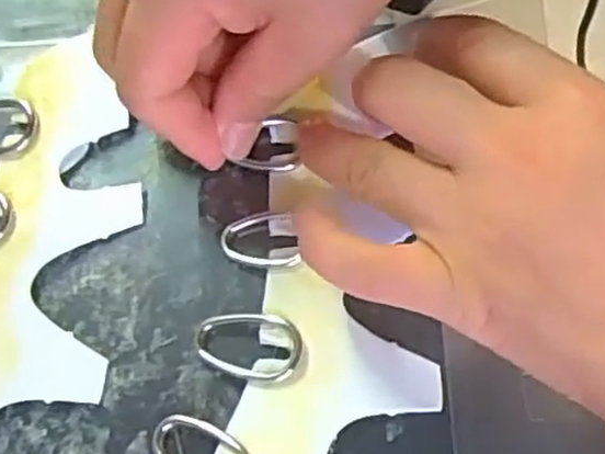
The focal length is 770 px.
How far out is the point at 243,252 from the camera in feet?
0.808

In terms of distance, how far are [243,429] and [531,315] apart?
0.293ft

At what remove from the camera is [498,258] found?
182 millimetres

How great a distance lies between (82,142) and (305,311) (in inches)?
3.75

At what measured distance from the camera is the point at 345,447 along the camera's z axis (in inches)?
8.72

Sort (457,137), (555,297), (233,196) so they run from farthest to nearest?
1. (233,196)
2. (457,137)
3. (555,297)

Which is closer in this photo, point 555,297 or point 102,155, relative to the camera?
point 555,297

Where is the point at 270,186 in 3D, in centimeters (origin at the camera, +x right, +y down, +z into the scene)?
(-1.0, -1.3, 25.2)

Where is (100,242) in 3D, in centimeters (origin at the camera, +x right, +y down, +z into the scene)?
(-6.5, 0.5, 24.9)

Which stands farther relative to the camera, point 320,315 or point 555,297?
point 320,315

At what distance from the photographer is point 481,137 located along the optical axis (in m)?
0.191

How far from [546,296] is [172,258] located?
0.394ft

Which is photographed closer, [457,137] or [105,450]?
[457,137]

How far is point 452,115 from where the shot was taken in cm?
19.9

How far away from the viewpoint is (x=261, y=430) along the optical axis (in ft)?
0.722

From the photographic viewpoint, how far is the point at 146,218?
0.251 metres

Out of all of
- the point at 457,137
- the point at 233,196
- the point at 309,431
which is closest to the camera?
the point at 457,137

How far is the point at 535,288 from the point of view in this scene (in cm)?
17.7

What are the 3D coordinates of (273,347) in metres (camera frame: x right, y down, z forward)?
(-0.009, 0.036, 0.232)

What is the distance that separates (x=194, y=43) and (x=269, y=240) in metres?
0.069

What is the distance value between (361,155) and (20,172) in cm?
11.6

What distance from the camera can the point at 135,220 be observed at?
25.1cm

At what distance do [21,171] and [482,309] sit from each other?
0.513 feet
